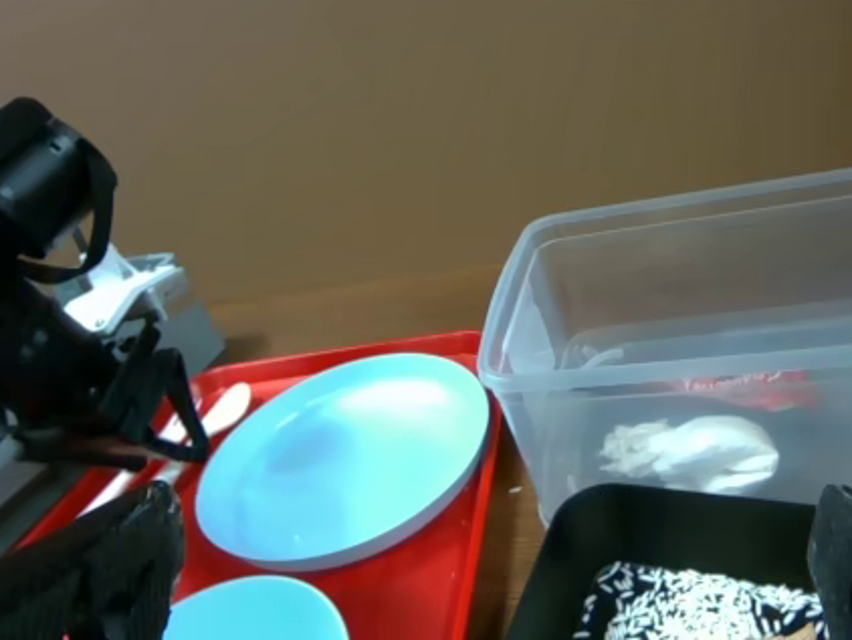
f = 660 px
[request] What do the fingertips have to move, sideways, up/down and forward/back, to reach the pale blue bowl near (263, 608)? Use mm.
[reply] left 101; down 175; forward 122
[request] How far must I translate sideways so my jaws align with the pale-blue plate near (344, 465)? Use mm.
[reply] left 97
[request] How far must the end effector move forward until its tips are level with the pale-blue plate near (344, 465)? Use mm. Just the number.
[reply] 250
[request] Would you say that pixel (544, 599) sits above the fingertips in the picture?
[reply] no
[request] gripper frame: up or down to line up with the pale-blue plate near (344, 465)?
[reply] down
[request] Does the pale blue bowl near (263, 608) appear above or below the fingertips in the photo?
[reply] below
